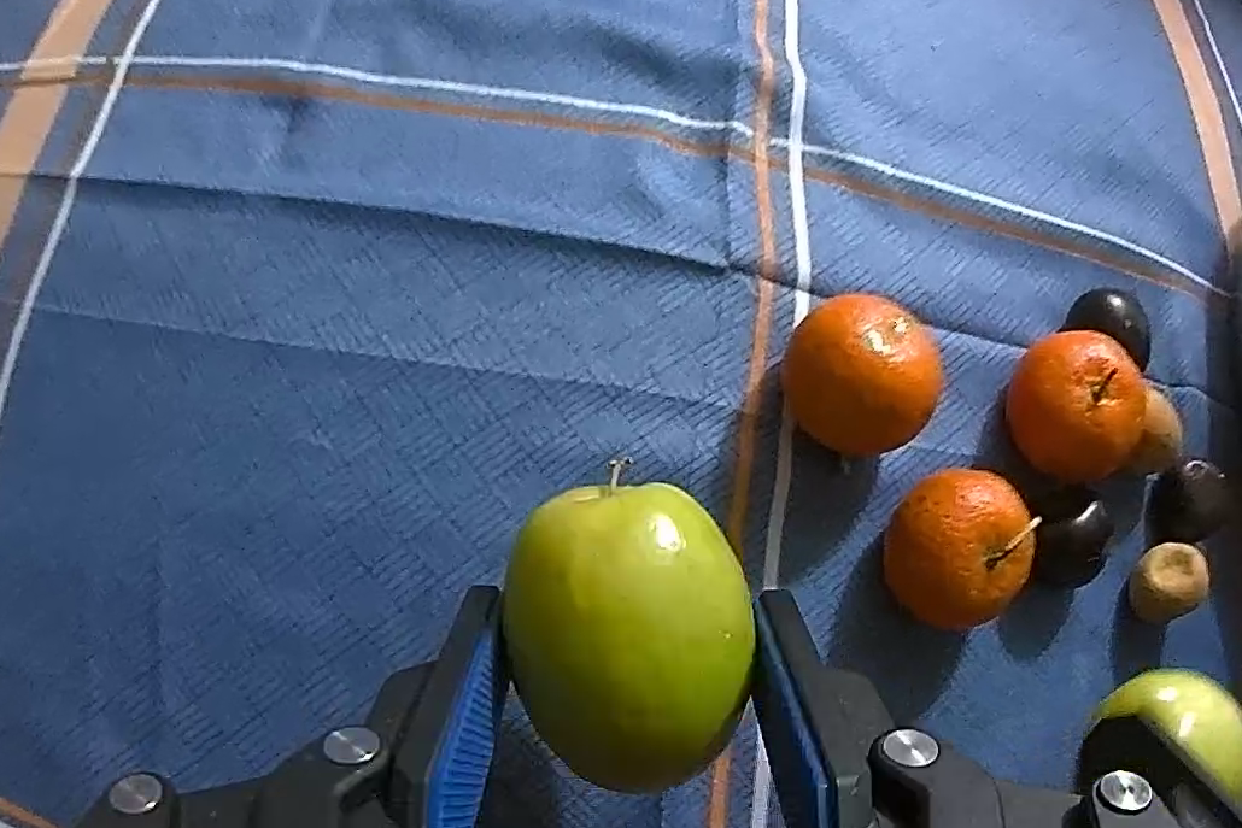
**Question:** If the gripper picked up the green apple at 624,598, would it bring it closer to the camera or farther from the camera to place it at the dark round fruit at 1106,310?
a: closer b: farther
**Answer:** b

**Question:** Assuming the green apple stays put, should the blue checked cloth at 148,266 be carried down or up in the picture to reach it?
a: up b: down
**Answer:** b

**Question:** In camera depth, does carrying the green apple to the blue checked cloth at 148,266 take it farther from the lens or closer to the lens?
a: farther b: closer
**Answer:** a

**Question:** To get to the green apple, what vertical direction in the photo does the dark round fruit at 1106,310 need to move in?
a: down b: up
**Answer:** a

